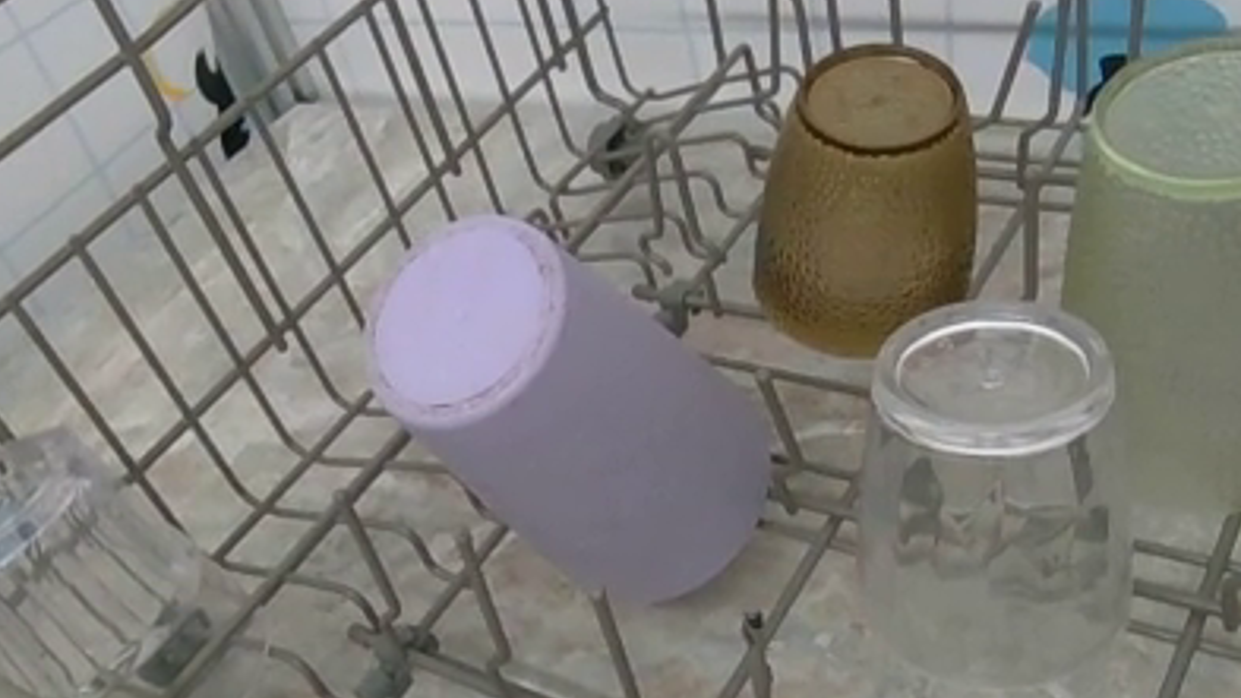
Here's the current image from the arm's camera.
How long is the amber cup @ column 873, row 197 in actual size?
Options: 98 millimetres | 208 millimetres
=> 98 millimetres
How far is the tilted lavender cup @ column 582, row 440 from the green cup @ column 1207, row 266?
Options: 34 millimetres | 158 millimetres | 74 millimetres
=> 158 millimetres
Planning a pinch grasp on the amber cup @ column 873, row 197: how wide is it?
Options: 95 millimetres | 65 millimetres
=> 65 millimetres
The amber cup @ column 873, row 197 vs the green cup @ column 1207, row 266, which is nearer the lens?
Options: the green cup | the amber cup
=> the green cup
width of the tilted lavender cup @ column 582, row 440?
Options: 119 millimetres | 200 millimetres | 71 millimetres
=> 71 millimetres
